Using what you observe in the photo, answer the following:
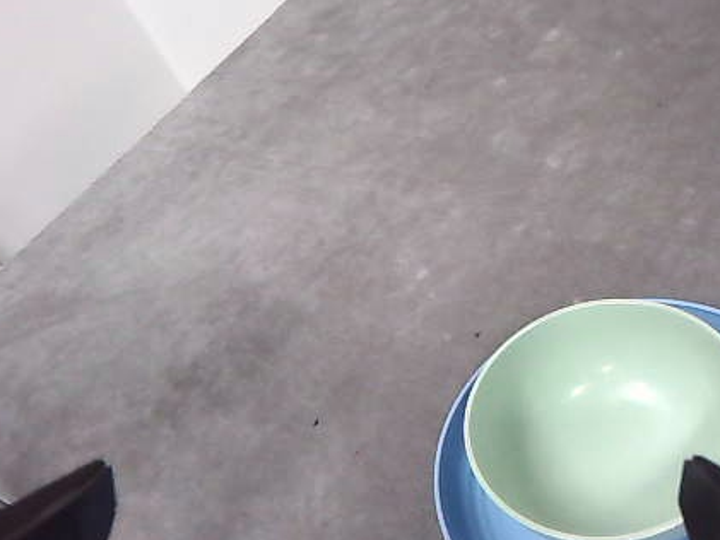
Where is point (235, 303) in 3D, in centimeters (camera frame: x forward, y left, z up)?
(63.1, 10.1, -2.7)

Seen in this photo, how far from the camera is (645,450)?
1.304ft

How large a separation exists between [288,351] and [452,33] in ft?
1.30

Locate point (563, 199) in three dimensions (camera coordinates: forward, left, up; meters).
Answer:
(0.556, -0.148, 0.052)

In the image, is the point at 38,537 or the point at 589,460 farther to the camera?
the point at 589,460

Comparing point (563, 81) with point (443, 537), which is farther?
point (563, 81)

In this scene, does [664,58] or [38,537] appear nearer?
[38,537]

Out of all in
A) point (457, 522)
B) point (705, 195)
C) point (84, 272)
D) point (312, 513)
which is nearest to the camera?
point (457, 522)

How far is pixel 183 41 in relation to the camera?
1395mm

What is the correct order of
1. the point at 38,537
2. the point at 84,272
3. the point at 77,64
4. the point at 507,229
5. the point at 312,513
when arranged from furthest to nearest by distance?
the point at 77,64 > the point at 84,272 > the point at 507,229 > the point at 312,513 > the point at 38,537

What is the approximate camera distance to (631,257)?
493mm

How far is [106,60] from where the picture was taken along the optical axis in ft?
4.53

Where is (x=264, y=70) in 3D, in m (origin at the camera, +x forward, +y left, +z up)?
(0.901, 0.109, 0.228)

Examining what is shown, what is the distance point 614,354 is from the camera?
415mm

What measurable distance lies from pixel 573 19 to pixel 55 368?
1.816 feet

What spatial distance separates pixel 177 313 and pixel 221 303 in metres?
0.04

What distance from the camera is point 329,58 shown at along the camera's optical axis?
0.85 metres

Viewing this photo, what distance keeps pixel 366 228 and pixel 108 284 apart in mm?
263

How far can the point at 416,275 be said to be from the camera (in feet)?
1.85

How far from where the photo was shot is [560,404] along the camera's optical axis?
16.65 inches

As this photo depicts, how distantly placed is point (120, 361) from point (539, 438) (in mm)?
372

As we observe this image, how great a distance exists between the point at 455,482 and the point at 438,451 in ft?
0.06

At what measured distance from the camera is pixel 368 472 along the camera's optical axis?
1.523ft
